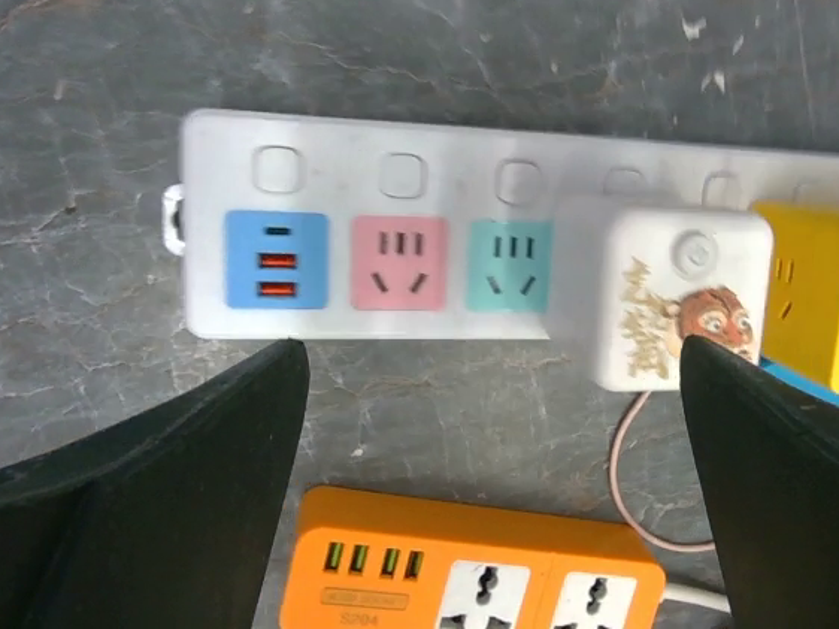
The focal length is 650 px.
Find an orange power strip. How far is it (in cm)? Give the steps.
Position in the image: (408, 562)
Opposite edges: (293, 558), (653, 558)
Size in pixels = 653 − 293 = 360 px
Real size ≈ 15.0 cm
Depth = focal length × real size ÷ size in pixels = 650 × 15.0 ÷ 360 = 27.1 cm
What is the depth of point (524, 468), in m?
0.289
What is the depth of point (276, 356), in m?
0.130
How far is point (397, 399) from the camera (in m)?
0.271
